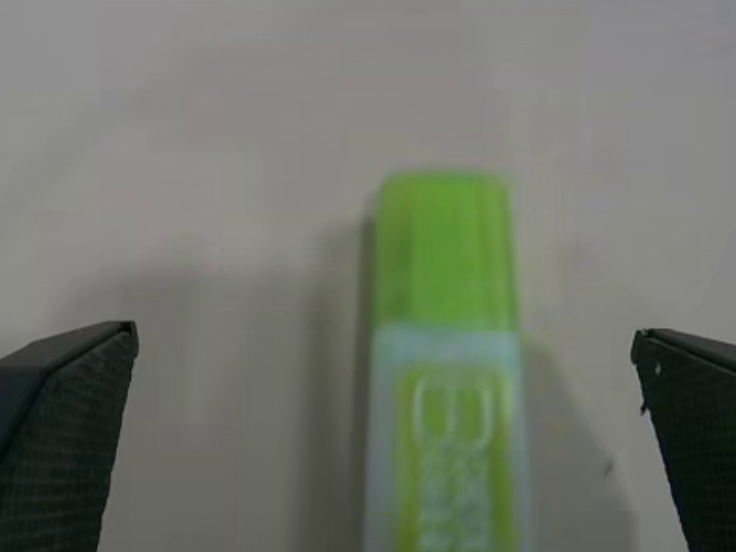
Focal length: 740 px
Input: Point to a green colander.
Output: Not found.
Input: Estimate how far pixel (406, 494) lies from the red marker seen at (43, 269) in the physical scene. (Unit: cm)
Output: Not in view.
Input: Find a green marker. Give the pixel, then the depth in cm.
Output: (451, 449), 10.8cm
